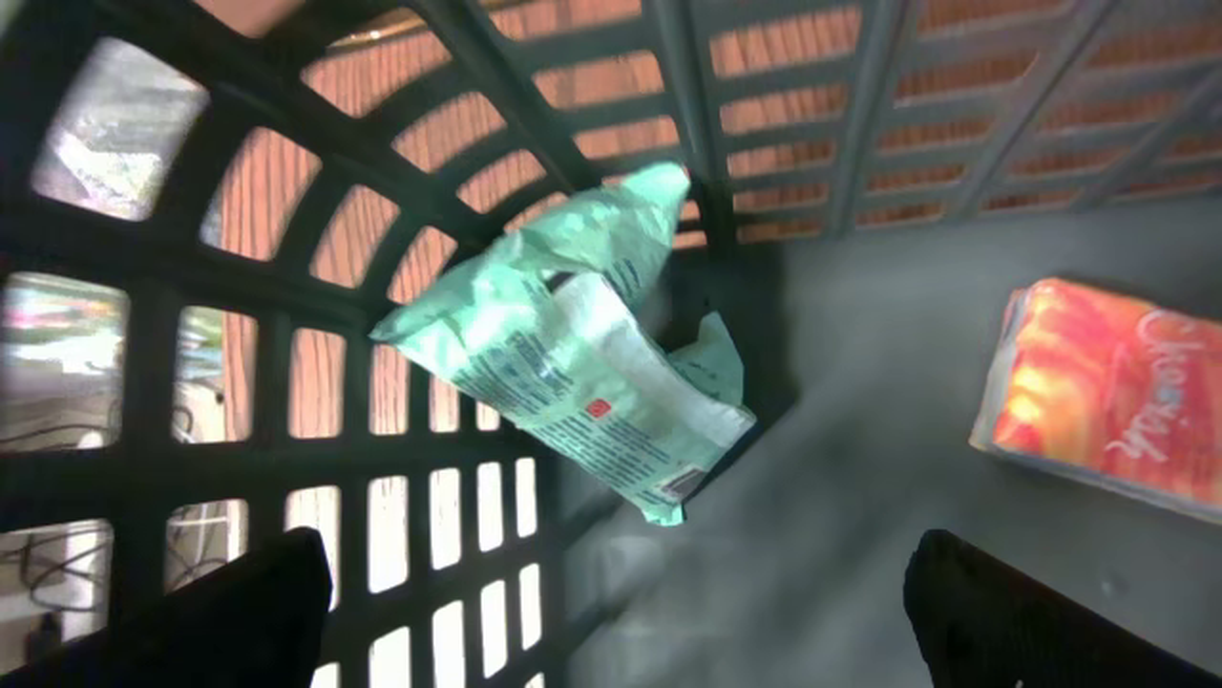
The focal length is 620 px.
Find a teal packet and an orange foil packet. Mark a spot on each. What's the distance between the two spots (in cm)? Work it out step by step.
Teal packet: at (520, 327), depth: about 14.2 cm
Orange foil packet: at (1100, 409), depth: about 16.6 cm
Difference in the image plane: about 15.5 cm
Depth difference = 16.6 - 14.2 = 2.4 cm
Straight-line distance = sqrt(difference in the image plane^2 + depth difference^2) = sqrt(15.5^2 + 2.4^2) = 15.7 cm
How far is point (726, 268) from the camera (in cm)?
22.0
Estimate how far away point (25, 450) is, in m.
0.080
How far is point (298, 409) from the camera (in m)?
0.122
